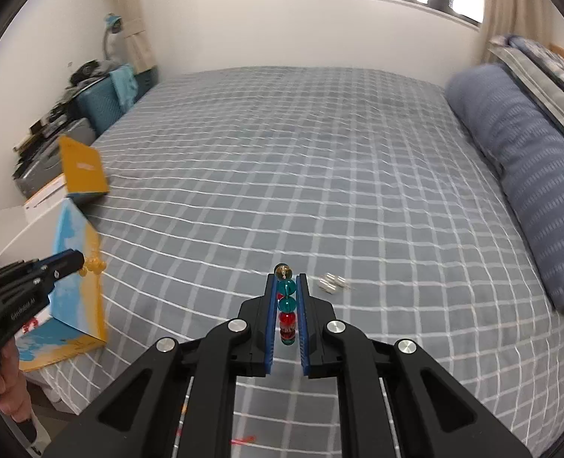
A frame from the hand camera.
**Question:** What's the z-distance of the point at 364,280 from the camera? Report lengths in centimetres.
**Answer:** 28.4cm

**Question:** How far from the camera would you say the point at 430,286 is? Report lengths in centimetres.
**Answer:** 26.4cm

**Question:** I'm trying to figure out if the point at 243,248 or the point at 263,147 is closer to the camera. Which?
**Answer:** The point at 243,248

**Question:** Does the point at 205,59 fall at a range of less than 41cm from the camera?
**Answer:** No

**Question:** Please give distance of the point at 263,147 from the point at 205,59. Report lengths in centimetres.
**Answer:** 84.2cm

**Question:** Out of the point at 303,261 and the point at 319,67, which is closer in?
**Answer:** The point at 303,261

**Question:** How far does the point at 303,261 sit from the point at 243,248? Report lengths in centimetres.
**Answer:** 8.9cm

